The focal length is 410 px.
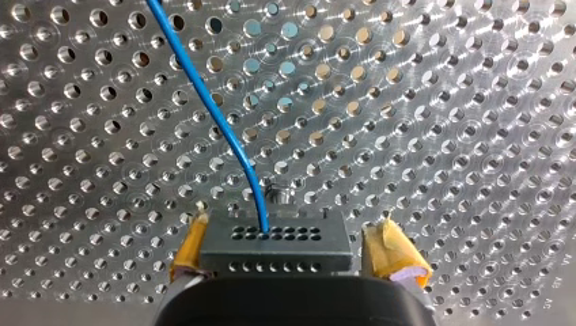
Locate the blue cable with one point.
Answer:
(209, 102)

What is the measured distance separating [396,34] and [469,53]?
0.04 metres

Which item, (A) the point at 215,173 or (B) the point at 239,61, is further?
(A) the point at 215,173

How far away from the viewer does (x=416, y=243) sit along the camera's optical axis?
0.28 meters

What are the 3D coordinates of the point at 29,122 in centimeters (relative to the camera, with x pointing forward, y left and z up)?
(24.2, 15.4, 3.0)

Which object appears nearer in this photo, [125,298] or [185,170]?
[185,170]

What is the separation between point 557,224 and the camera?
0.913 feet

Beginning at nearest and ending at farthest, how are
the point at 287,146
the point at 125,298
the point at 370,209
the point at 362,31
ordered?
the point at 362,31, the point at 287,146, the point at 370,209, the point at 125,298

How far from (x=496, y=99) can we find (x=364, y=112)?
0.08m

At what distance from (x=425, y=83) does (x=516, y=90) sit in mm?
53

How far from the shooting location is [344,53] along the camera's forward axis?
229mm

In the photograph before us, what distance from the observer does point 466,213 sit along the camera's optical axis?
0.27 m

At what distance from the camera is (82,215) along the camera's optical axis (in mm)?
270

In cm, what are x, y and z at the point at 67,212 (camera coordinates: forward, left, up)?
(26.9, 14.6, -2.5)

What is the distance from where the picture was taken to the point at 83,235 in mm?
277

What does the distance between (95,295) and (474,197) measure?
0.904 feet

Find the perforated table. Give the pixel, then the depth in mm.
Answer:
(440, 102), 240 mm

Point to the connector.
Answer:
[275, 243]

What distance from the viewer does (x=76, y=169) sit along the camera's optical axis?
25.5 centimetres

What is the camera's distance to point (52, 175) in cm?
25.7
